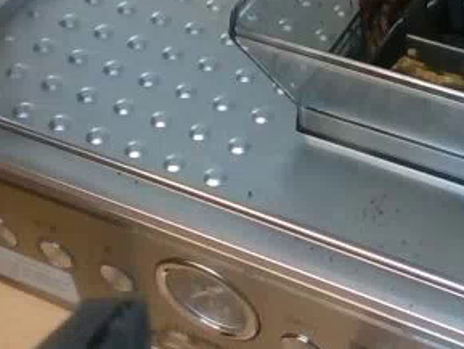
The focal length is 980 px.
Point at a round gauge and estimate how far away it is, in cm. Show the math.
Pixel: (195, 288)
Endpoints: (161, 264), (254, 333)
Size in the image = sqrt((254 - 161)^2 + (333 - 264)^2) = 116 px
True size ≈ 4.5 cm
Distance = focal length * true size / size in the image = 980 * 4.5 / 116 = 38.0 cm
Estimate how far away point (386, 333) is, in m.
0.34
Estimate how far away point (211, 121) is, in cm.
39.4
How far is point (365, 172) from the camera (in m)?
0.37
